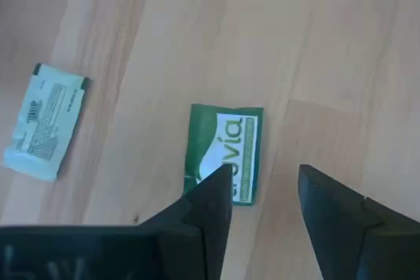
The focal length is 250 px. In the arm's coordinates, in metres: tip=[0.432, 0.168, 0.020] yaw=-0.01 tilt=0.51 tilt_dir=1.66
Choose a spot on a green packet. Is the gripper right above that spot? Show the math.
Green packet: pixel (223, 152)
Spot straight below the gripper: (263, 180)
Offset right in the picture ≈ -0.022 m
Offset up in the picture ≈ 0.016 m
Picture right, in the arm's axes = (cos(yaw), sin(yaw)) = (cos(-0.01), sin(-0.01)) = (1.000, -0.010)
Picture up, in the arm's axes = (-sin(yaw), cos(yaw)) = (0.010, 1.000)
Move = offset right × picture right + offset up × picture up = -0.022 × (1.000, -0.010) + 0.016 × (0.010, 1.000) = (-0.022, 0.016) m
Goal = tip + move = (0.432, 0.168) + (-0.022, 0.016) = (0.410, 0.184) m
Distance to move = √((-0.022)² + 0.016²) = 0.027 m
Lined up (within 0.02 m)? 0.027 ≥ 0.02, so no
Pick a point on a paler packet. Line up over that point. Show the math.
Paler packet: pixel (44, 123)
Spot straight below the gripper: (263, 180)
Offset right in the picture ≈ -0.124 m
Offset up in the picture ≈ 0.032 m
Picture right, in the arm's axes = (cos(yaw), sin(yaw)) = (cos(-0.01), sin(-0.01)) = (1.000, -0.010)
Picture up, in the arm's axes = (-sin(yaw), cos(yaw)) = (0.010, 1.000)
Move = offset right × picture right + offset up × picture up = -0.124 × (1.000, -0.010) + 0.032 × (0.010, 1.000) = (-0.124, 0.033) m
Goal = tip + move = (0.432, 0.168) + (-0.124, 0.033) = (0.308, 0.201) m
Distance to move = √((-0.124)² + 0.033²) = 0.128 m
Lined up already (within 0.02 m)? 0.128 ≥ 0.02, so no
